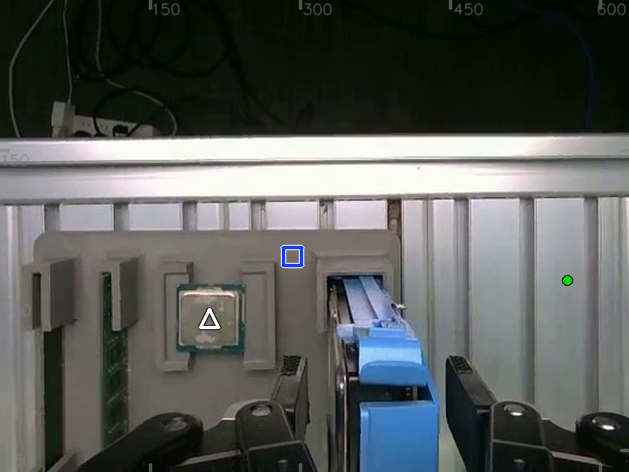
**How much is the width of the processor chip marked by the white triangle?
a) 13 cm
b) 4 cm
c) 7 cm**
b)

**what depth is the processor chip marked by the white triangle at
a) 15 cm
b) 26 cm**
b)

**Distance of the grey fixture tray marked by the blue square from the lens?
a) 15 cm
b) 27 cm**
b)

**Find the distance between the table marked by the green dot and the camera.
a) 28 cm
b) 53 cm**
a)

